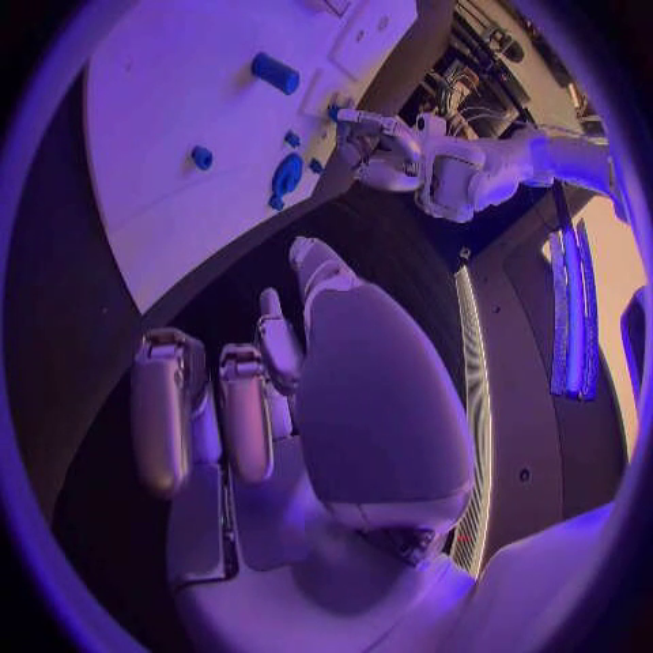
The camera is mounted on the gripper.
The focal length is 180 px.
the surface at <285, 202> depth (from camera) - 12.3 in
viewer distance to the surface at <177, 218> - 5.0 in
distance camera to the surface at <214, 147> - 4.3 in
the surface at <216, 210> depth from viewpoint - 6.8 in
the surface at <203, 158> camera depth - 3.7 in
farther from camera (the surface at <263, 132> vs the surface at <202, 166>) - the surface at <263, 132>
